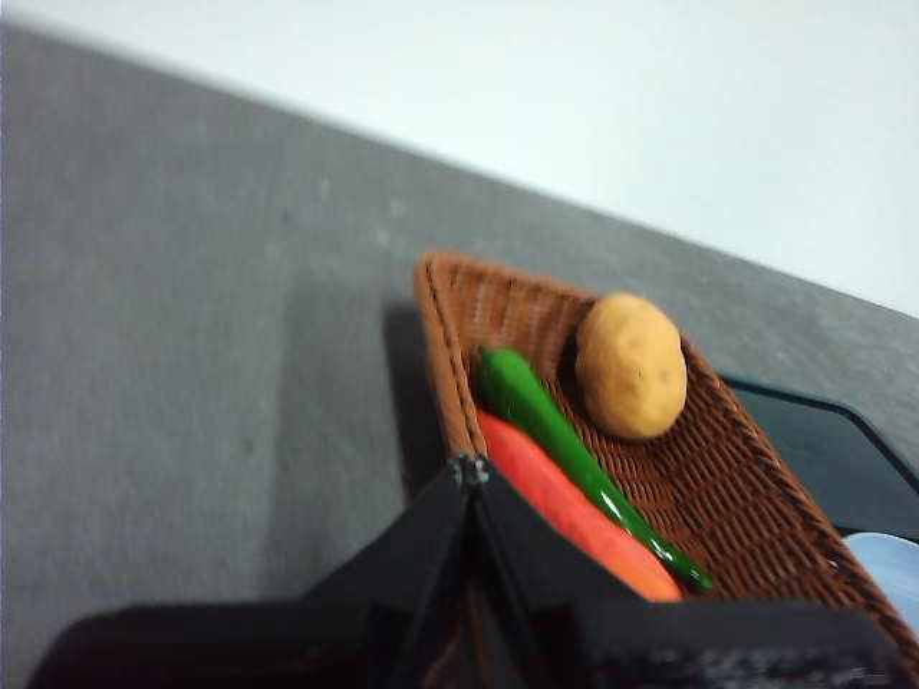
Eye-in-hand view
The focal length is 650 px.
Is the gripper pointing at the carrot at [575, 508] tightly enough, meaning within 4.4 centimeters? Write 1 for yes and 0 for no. 0
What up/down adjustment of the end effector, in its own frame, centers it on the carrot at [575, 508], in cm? The TCP, moving up or down in the gripper's frame to center on the carrot at [575, 508], needs to go 9.3 centimeters down.
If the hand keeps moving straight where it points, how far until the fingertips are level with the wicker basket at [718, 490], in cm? Around 20.2 centimeters to go.
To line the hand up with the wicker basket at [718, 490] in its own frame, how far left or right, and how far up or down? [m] You'd move 0.134 meters to the right and 0.128 meters down.
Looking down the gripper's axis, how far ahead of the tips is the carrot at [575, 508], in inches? About 5.3 inches, forward only.
